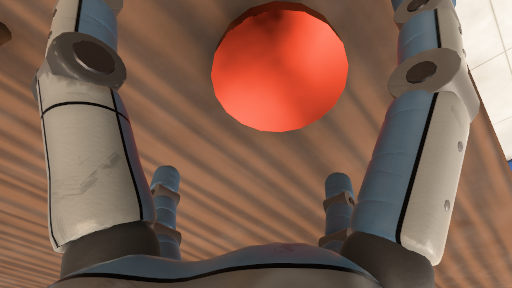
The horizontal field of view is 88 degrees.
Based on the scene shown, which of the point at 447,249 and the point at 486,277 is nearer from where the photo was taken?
the point at 447,249

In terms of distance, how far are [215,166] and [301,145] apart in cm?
6.7

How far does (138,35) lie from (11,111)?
109 mm

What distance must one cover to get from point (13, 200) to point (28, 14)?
0.195 meters

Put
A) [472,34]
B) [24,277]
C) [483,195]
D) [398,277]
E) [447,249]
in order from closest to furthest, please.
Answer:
[398,277], [483,195], [447,249], [24,277], [472,34]

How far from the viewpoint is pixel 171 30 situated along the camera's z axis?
0.132 metres

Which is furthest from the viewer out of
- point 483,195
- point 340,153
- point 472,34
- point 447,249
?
point 472,34

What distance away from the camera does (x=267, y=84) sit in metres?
0.138

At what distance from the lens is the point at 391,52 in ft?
0.450

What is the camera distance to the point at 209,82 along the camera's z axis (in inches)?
5.97

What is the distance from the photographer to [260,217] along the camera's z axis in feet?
0.828

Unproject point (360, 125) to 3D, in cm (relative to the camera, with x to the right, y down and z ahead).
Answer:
(6.8, -1.2, 17.1)

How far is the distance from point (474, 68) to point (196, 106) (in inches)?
43.94

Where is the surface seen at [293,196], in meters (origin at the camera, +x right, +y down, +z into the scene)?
(0.032, 0.045, 0.228)

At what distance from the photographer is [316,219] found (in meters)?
0.253

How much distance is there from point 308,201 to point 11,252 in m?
0.362

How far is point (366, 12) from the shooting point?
0.124 metres

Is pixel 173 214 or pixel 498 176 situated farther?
pixel 498 176

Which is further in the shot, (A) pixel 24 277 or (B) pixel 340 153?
(A) pixel 24 277

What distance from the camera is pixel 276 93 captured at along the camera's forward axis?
0.465 ft

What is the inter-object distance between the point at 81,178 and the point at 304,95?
0.117 metres

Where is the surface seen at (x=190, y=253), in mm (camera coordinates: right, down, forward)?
(-77, 129, 311)

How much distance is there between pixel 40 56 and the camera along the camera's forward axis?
14.3cm
